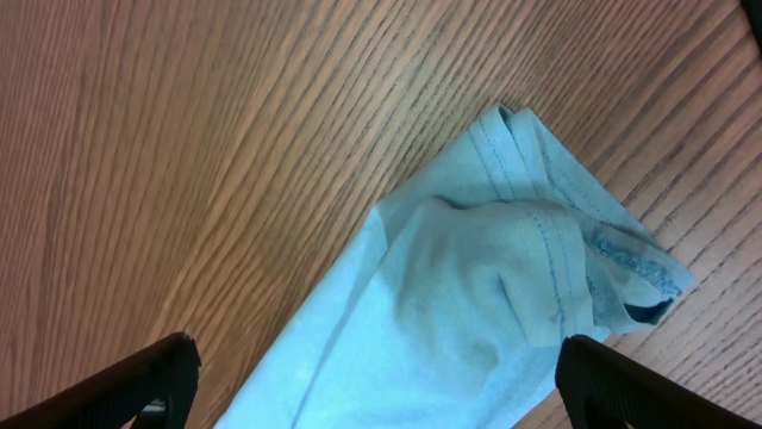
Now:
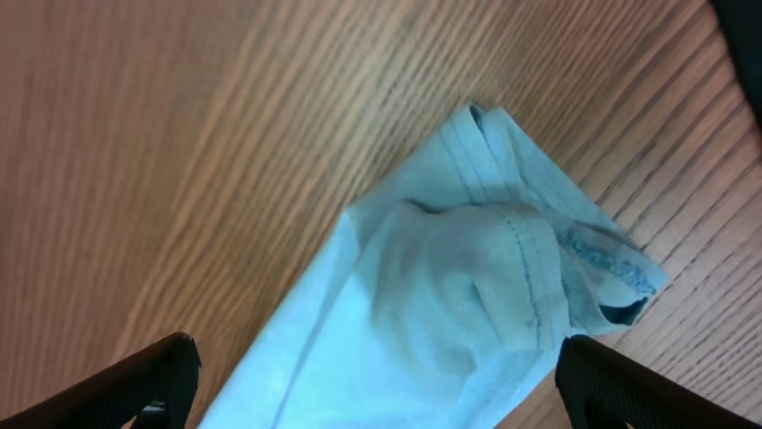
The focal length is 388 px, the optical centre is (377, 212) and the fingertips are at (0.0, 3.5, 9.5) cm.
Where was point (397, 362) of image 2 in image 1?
[422, 354]
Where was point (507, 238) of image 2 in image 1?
[534, 235]
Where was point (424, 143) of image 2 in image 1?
[453, 142]
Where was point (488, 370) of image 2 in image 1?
[511, 365]
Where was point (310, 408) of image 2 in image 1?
[333, 399]
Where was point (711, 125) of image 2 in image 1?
[741, 129]
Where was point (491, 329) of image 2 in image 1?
[515, 324]
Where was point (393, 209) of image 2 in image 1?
[422, 204]
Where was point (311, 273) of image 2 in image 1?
[339, 266]
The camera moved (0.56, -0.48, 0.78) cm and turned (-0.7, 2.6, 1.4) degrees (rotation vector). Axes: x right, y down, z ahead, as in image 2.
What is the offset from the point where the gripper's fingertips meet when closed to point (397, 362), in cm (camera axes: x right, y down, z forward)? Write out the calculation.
Match in image 1: (422, 354)
Lens distortion: small
With the camera's turn undone = (422, 354) rotated by (0.7, -2.6, -1.4) degrees = (407, 347)
Parallax in y = 347 - 362 = -15 px
Pixels from centre = 347 - 212 = 135 px
Depth = (focal length * move down - pixels from centre * move ahead) / parallax = (388 * (-0.48) - 135 * 0.78) / (-15) = (-186.24 - 105.3) / (-15) = -291.54 / (-15) = 19.4 cm
Right of the camera = (x - centre x) * depth / focal length = (397 - 377) * 19.4 / 388 = 1.0 cm
Down from the camera = (y - centre y) * depth / focal length = (362 - 212) * 19.4 / 388 = 7.5 cm
Offset = (right, down, depth) - fingertips = (1.0, 7.5, 19.4) - (0.0, 3.5, 9.5) = (1.0, 4.0, 9.9) cm
Between the fingers? no
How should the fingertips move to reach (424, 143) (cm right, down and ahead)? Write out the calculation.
Match in image 1: (453, 142)
Lens distortion: small
With the camera's turn undone = (453, 142) rotated by (0.7, -2.6, -1.4) degrees = (433, 136)
Parallax in x = 433 - 424 = 9 px, too small to triangulate
Depth by eye: about 19.2 cm
Right of the camera = (x - centre x) * depth / focal length = (424 - 377) * 19.2 / 388 = 2.3 cm
Down from the camera = (y - centre y) * depth / focal length = (143 - 212) * 19.2 / 388 = -3.4 cm
Offset = (right, down, depth) - fingertips = (2.3, -3.4, 19.2) - (0.0, 3.5, 9.5) = (2.3, -6.9, 9.7) cm
Between the fingers? no
